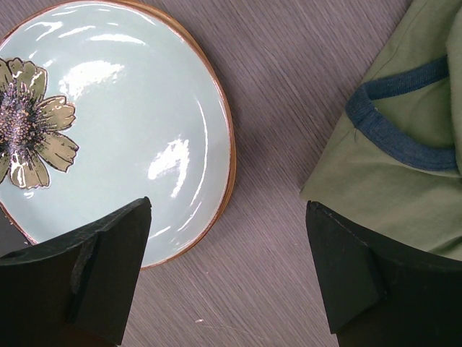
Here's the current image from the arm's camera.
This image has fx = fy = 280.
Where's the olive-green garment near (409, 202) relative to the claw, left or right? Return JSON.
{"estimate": "right"}
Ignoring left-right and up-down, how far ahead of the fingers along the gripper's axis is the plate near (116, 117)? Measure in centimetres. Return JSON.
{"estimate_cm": 8.5}
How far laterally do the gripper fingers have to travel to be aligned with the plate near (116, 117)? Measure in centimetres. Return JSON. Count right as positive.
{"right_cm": -8.4}
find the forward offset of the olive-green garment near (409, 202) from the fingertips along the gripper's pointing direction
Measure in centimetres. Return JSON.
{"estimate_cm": 3.2}
